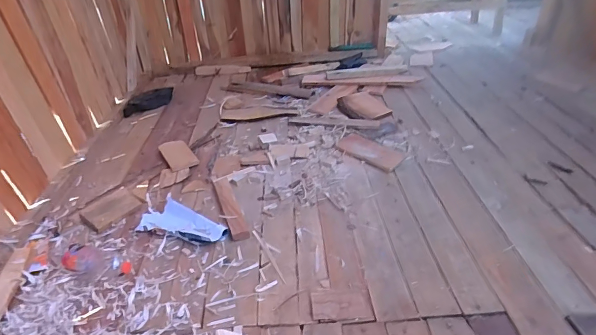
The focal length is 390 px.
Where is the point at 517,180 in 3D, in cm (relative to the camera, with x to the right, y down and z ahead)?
(68.7, 4.2, 123.7)

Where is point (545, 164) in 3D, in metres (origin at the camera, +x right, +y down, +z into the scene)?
(0.780, -0.007, 1.253)

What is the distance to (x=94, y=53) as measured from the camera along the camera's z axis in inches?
66.15

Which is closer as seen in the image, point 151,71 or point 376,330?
point 376,330

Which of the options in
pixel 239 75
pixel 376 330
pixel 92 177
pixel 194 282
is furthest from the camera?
pixel 239 75

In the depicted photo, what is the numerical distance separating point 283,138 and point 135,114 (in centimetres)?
77.9

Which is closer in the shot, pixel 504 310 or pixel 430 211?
pixel 504 310

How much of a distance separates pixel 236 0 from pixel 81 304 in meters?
1.75

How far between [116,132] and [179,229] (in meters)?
0.79

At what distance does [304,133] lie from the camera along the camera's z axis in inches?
59.10

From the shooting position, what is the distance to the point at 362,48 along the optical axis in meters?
2.22

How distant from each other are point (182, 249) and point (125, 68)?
1316 mm

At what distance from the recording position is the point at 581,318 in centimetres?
80.2

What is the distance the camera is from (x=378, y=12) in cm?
214.8

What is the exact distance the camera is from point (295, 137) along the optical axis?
147.9 centimetres

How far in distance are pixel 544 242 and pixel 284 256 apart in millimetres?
664

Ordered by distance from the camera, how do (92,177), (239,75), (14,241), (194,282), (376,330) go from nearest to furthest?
(376,330)
(194,282)
(14,241)
(92,177)
(239,75)

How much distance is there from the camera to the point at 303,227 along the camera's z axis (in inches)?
42.30

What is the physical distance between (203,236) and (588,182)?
1.16 meters

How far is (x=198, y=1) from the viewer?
2125mm

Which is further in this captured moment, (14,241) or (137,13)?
(137,13)

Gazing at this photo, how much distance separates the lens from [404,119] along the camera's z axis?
1584 mm

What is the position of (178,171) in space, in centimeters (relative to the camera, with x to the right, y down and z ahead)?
(-40.4, 1.3, 130.1)
